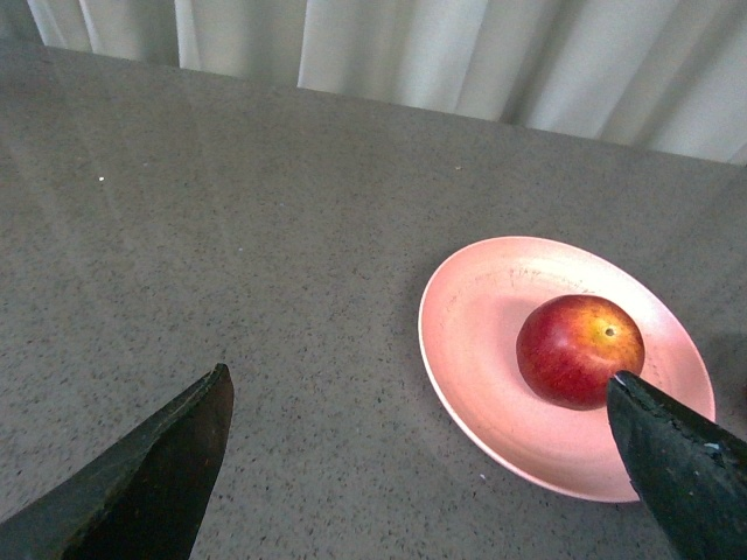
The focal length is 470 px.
Question: Is the apple neither right of the centre nor in the exact middle of the photo?
Answer: no

Question: If the apple were dragged vertically to the bottom of the photo, would the bottom-left quarter contain it?
Answer: no

